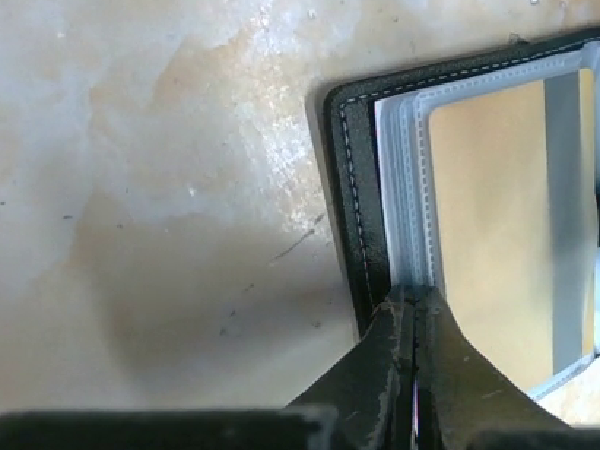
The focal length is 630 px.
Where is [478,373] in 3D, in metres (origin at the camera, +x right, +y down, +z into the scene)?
(0.026, 0.022, 0.089)

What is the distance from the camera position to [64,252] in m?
0.118

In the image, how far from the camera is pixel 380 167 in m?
0.133

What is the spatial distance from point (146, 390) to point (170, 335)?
0.012 meters

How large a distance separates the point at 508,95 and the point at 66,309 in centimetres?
10.3

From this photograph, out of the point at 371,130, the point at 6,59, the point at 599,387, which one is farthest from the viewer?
the point at 599,387

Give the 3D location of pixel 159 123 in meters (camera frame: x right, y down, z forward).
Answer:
(-0.024, -0.018, 0.119)

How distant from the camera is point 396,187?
136 mm

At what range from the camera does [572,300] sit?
0.170 meters

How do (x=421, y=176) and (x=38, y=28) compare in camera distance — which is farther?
(x=421, y=176)

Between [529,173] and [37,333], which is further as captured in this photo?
[529,173]

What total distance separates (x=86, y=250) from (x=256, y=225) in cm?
3.1

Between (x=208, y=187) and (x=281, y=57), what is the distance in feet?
0.095

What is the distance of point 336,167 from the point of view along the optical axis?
0.132m

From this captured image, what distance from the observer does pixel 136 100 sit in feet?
0.383

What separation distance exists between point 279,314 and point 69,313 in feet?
0.133

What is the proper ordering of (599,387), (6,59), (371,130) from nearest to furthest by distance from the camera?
1. (6,59)
2. (371,130)
3. (599,387)

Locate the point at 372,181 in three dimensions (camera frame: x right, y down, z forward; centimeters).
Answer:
(1.6, -0.9, 13.5)

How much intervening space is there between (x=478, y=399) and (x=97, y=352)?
0.243ft

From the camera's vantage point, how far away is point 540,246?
15.8cm

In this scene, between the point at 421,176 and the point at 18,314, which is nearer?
the point at 18,314

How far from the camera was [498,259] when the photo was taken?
153mm

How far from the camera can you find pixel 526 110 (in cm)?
14.6
